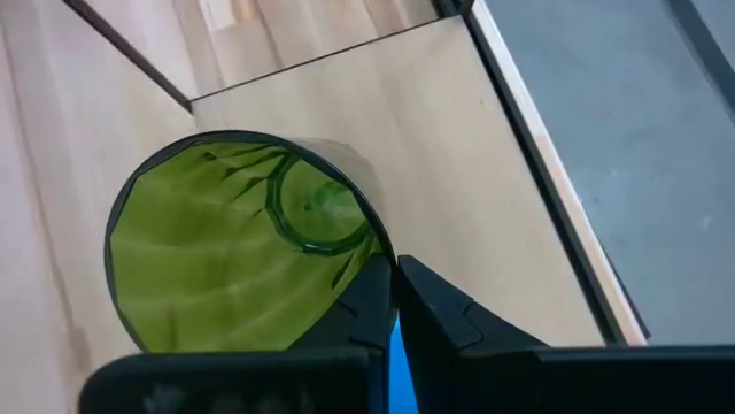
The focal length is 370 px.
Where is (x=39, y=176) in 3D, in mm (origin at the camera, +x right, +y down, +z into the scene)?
(-255, -23, 289)

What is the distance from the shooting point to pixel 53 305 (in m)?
0.272

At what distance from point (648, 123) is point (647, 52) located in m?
0.248

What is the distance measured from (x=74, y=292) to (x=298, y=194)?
0.732 ft

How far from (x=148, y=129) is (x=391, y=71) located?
0.195 meters

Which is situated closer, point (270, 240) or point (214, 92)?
point (270, 240)

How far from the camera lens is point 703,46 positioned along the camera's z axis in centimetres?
121.9

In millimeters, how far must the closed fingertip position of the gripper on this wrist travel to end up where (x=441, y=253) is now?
131

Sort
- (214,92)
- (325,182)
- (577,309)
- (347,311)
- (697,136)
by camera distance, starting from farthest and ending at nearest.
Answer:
(697,136) > (214,92) > (577,309) > (325,182) > (347,311)

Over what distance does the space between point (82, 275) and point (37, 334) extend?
0.050 meters

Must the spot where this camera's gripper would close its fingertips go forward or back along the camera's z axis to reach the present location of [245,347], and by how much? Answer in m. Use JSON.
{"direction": "forward", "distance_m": 0.020}

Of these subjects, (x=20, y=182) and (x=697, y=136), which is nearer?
(x=20, y=182)

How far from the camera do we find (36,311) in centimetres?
27.1

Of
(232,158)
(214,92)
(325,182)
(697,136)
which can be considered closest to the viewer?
(232,158)

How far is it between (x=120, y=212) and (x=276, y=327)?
0.065 m

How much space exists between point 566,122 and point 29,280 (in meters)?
1.305

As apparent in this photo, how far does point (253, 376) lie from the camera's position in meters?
0.034

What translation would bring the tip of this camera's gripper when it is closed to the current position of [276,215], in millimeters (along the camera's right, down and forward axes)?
(-51, -14, 58)

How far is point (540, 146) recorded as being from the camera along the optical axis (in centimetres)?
24.8

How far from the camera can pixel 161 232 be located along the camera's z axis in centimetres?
12.8

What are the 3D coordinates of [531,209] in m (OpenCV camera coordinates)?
(0.106, 0.003, 0.240)

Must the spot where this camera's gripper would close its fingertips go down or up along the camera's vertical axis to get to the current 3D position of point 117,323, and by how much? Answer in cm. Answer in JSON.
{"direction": "down", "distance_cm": 6.7}

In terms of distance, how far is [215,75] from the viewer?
0.300 meters

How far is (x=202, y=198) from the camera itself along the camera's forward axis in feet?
0.467

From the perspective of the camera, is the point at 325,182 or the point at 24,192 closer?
the point at 325,182

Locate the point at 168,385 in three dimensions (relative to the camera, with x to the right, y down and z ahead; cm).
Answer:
(-1.8, 1.7, 3.5)

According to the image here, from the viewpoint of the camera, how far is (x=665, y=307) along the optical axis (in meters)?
1.084
